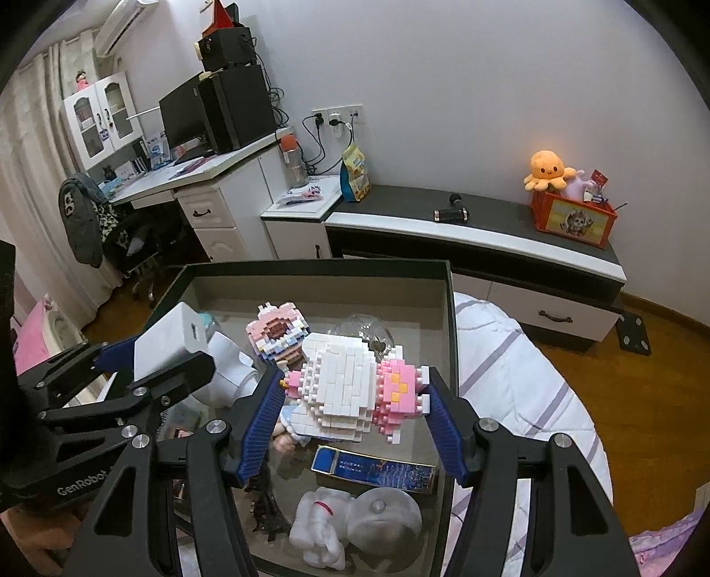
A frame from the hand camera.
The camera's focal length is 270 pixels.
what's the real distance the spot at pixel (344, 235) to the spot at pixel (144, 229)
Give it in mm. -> Looks like 1343 mm.
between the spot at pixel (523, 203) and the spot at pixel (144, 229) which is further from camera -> It would be the spot at pixel (144, 229).
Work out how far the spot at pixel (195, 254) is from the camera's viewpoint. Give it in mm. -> It's 1782 mm away.
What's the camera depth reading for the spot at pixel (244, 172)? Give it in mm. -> 941 mm.
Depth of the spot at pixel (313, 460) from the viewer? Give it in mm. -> Looks like 171 mm.
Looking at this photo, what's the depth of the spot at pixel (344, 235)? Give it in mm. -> Roughly 1013 mm from the viewpoint.
